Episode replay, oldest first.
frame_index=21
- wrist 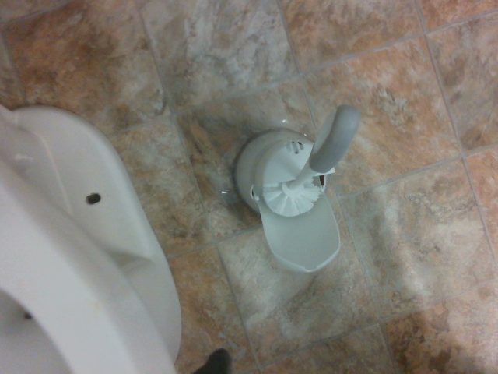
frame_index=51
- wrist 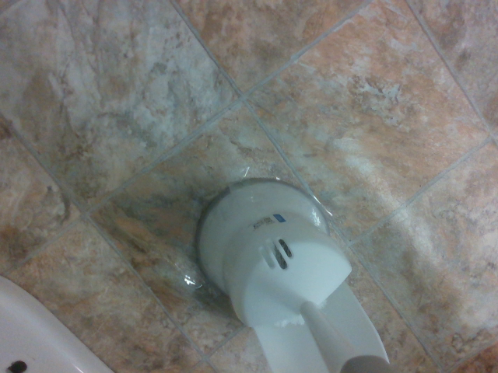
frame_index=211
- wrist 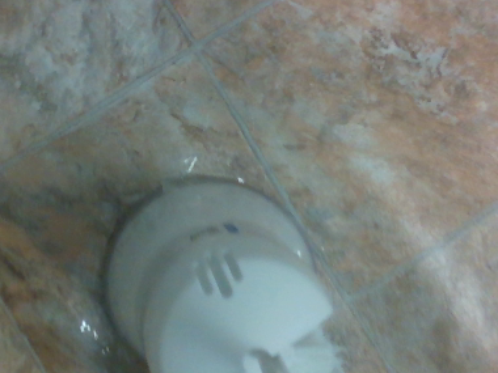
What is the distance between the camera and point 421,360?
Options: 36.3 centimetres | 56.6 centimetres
56.6 centimetres

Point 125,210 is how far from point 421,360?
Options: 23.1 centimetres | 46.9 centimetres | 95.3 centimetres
23.1 centimetres

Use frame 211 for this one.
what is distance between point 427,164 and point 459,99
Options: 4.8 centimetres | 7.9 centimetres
4.8 centimetres

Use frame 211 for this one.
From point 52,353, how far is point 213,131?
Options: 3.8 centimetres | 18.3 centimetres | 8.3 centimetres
18.3 centimetres

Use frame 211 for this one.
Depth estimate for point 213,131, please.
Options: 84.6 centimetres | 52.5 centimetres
52.5 centimetres

